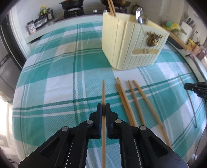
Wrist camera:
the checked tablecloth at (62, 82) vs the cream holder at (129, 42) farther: the checked tablecloth
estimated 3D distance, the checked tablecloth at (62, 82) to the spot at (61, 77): 1.8 cm
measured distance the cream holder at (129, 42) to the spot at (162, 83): 15.7 cm
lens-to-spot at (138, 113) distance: 14.5 cm
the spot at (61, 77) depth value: 18.4 cm
